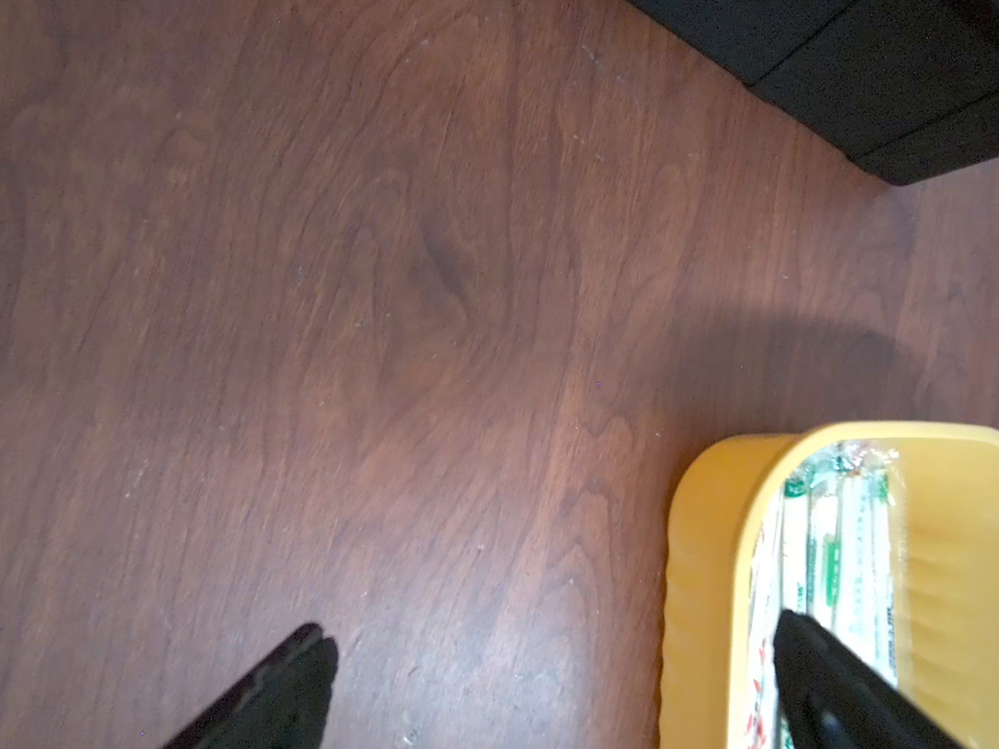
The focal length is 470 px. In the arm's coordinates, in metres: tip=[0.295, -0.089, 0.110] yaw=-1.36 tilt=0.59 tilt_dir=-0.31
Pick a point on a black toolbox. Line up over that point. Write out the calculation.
Black toolbox: at (941, 52)
Going straight down, the gripper lands at: (485, 503)
Error right in the image ≈ 0.155 m
Error up in the image ≈ 0.160 m
Image right, in the arm's axes = (cos(yaw), sin(yaw)) = (cos(-1.36), sin(-1.36)) = (0.209, -0.978)
Image up, in the arm's axes = (-sin(yaw), cos(yaw)) = (0.978, 0.209)
Move = error right * image right + error up * image up = 0.155 * (0.209, -0.978) + 0.160 * (0.978, 0.209) = (0.189, -0.118) m
Goal = tip + move = (0.295, -0.089) + (0.189, -0.118) = (0.484, -0.207) m
Distance to move = sqrt(0.189^2 + (-0.118)^2) = 0.223 m
Lined up before moving (within 0.02 m)? 0.223 >= 0.02, so no
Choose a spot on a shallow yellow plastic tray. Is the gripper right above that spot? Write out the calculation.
Shallow yellow plastic tray: at (979, 583)
Going straight down, the gripper lands at: (485, 503)
Error right in the image ≈ 0.231 m
Error up in the image ≈ -0.044 m
Image right, in the arm's axes = (cos(yaw), sin(yaw)) = (cos(-1.36), sin(-1.36)) = (0.209, -0.978)
Image up, in the arm's axes = (-sin(yaw), cos(yaw)) = (0.978, 0.209)
Move = error right * image right + error up * image up = 0.231 * (0.209, -0.978) + (-0.044) * (0.978, 0.209) = (0.005, -0.235) m
Goal = tip + move = (0.295, -0.089) + (0.005, -0.235) = (0.300, -0.324) m
Distance to move = sqrt(0.005^2 + (-0.235)^2) = 0.235 m
Lined up (within 0.02 m)? 0.235 >= 0.02, so no
